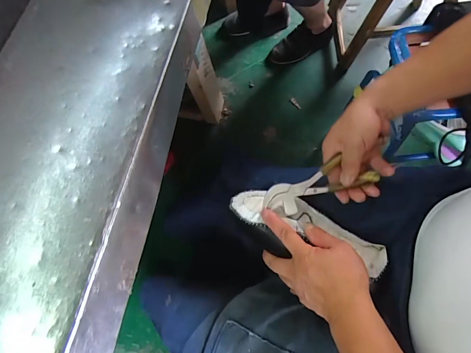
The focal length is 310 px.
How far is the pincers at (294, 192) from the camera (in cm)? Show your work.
Edges: (273, 211), (372, 170)
True span: about 14.9 cm
Apparent span = sqrt((372 - 273)^2 + (211 - 170)^2) = 107 px
Distance from the camera = focal length * true span / apparent span = 310 * 14.9 / 107 = 43.2 cm
